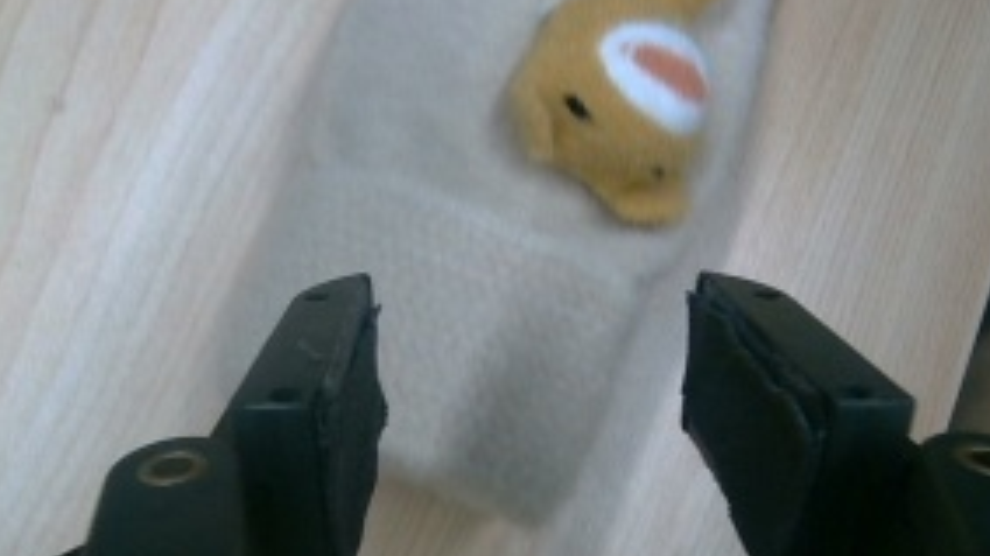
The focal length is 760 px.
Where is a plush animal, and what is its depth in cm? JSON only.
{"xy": [610, 89], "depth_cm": 13.7}
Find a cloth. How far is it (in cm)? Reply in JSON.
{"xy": [526, 288], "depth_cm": 14.9}
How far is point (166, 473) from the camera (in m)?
0.073
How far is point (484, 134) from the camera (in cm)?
15.2
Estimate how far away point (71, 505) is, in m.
0.167
